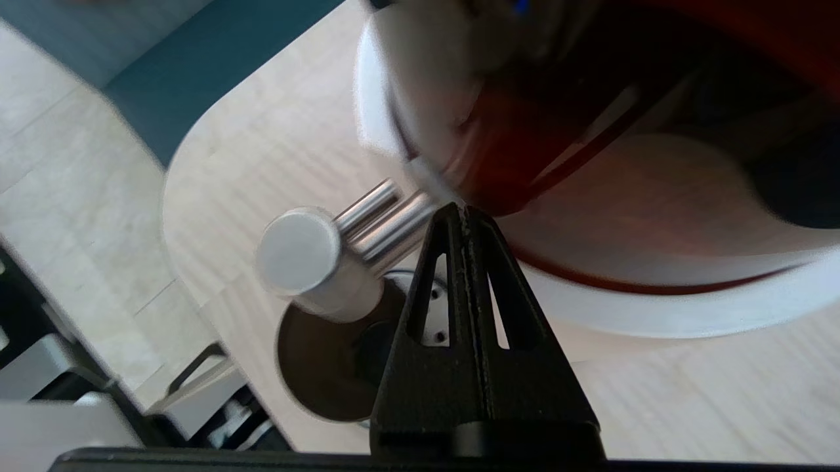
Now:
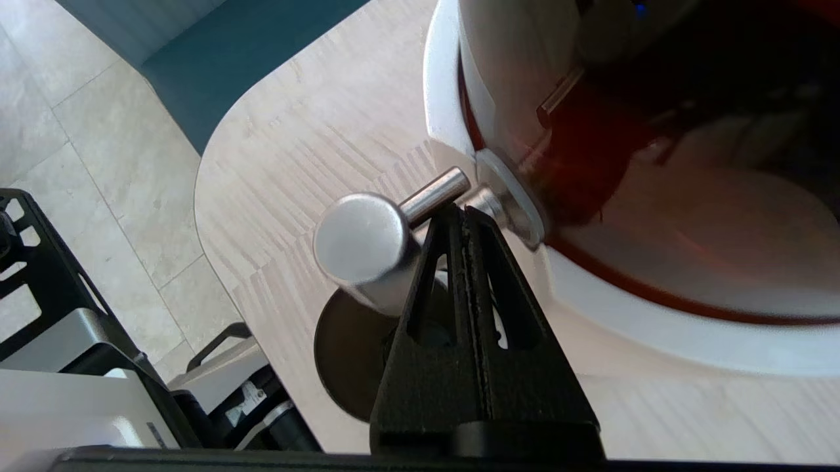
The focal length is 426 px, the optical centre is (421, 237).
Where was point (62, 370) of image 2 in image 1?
[32, 398]
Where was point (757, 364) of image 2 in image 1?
[661, 330]
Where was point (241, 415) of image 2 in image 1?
[226, 436]
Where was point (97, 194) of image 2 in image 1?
[65, 221]
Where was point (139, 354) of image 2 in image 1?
[110, 380]
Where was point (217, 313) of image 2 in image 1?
[196, 334]
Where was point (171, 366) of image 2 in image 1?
[151, 391]
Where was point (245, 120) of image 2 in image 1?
[208, 138]
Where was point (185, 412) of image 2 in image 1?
[165, 435]
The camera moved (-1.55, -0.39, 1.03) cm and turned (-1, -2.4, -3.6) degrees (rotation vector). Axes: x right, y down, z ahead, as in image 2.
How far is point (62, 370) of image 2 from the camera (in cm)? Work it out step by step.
Match in image 1: (32, 398)
Lens distortion: small
Corrected for the turn = (32, 398) rotated by (1, 2.4, 3.6) degrees = (57, 361)
Parallax in y = 361 - 370 = -9 px, too small to triangulate
Depth by eye ≈ 43.9 cm
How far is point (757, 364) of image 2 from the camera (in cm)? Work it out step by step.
Match in image 1: (661, 330)
Lens distortion: small
Corrected for the turn = (661, 330) rotated by (1, 2.4, 3.6) degrees = (678, 340)
Parallax in x = 678 - 757 = -79 px
Pixels from centre = 678 - 421 = 257 px
Depth = (focal length * move right - pixels from centre * move ahead) / parallax = (426 * (-1.55) - 257 * 1.03) / (-79) = (-660.3 - 264.71) / (-79) = -925.01 / (-79) = 11.7 cm
